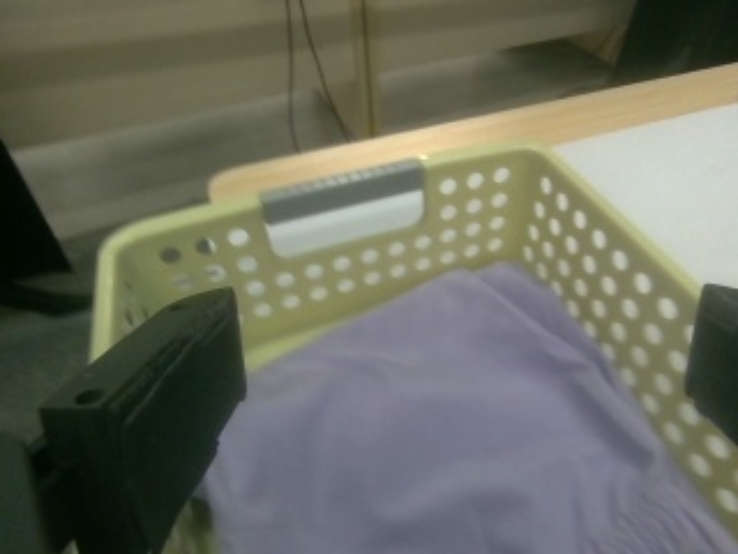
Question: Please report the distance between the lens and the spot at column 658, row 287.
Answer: It's about 188mm away.

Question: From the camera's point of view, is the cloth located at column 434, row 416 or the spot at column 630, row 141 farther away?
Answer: I'd go with the spot at column 630, row 141.

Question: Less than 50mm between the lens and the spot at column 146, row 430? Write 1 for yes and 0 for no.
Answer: 0

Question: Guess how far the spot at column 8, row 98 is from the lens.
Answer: About 1136mm.

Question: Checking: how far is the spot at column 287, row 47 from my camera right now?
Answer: About 1274mm from the camera.

